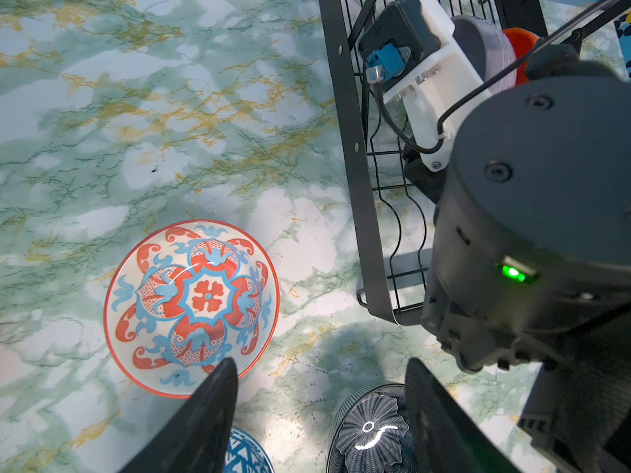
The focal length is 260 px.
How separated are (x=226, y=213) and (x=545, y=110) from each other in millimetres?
252

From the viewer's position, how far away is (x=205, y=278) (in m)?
0.254

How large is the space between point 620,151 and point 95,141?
13.50 inches

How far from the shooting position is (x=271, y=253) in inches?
10.98

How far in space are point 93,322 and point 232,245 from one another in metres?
0.136

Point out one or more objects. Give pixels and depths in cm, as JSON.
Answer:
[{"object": "flowered bowl", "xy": [191, 306], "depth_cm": 24.9}, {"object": "black bowl", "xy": [372, 429], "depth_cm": 27.4}]

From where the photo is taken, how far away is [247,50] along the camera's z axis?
29.0cm

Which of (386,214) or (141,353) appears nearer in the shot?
(141,353)

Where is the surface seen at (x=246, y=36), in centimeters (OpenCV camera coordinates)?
(-7.9, -21.4, 29.0)

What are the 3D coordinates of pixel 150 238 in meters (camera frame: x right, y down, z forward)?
(-0.126, 0.001, 0.203)

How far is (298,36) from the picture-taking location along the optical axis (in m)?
0.308

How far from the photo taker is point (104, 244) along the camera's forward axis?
0.792ft

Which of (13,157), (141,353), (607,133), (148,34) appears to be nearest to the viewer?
(607,133)

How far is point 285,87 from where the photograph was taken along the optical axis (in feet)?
0.977

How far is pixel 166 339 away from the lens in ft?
0.761

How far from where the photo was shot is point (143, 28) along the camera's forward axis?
0.262 metres

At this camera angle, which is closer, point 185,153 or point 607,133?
point 607,133

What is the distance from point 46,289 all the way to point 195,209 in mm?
134
